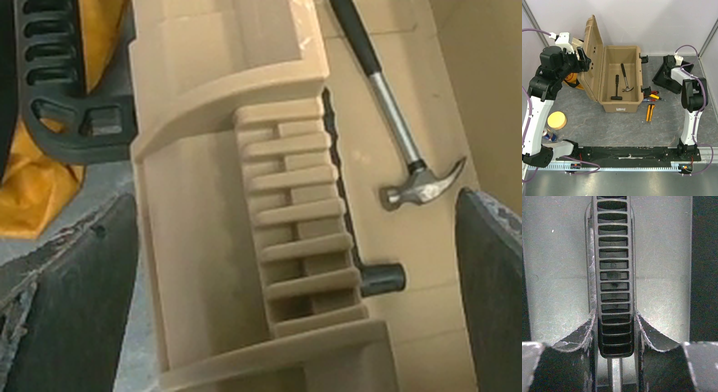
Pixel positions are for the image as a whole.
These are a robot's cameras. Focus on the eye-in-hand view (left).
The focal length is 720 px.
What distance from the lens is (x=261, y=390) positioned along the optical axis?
153mm

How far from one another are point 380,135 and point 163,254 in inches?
17.88

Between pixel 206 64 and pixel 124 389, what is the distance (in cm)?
40.3

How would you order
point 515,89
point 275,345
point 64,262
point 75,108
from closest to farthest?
point 64,262, point 275,345, point 75,108, point 515,89

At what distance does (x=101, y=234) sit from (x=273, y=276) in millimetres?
39

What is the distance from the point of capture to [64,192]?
546mm

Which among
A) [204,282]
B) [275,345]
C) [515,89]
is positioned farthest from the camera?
[515,89]

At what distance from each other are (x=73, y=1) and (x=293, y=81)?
0.16 metres

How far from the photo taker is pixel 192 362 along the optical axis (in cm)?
15.6

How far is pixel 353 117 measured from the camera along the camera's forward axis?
601 mm

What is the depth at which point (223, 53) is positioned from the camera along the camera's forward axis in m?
0.17

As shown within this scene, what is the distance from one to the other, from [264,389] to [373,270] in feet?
1.33

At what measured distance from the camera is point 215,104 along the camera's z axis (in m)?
0.15

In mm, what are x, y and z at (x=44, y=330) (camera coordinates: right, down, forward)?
(-29, 18, 100)

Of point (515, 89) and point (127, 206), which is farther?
point (515, 89)

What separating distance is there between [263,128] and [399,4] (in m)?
0.52

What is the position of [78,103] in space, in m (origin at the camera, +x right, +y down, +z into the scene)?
(-0.066, -0.034, 0.262)

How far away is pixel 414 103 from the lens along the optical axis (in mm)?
613

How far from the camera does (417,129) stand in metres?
0.61

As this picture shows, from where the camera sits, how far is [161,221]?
169 millimetres

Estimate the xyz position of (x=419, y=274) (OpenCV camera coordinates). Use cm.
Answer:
(12.6, 6.2, 57.1)

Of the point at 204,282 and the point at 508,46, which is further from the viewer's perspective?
the point at 508,46

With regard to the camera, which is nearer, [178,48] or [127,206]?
[127,206]
